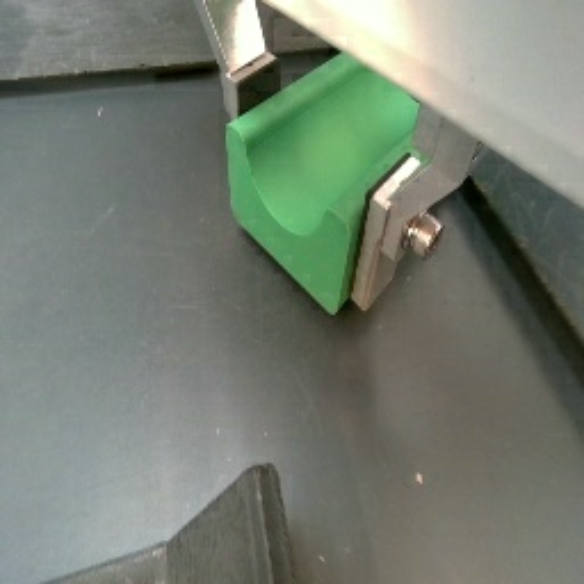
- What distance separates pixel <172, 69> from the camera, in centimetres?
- 22 centimetres
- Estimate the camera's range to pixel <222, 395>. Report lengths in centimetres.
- 13 centimetres
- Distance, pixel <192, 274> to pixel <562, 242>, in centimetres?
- 15 centimetres
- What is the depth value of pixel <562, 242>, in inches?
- 6 inches
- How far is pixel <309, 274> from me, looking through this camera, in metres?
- 0.13 metres
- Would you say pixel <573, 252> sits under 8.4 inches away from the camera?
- Yep
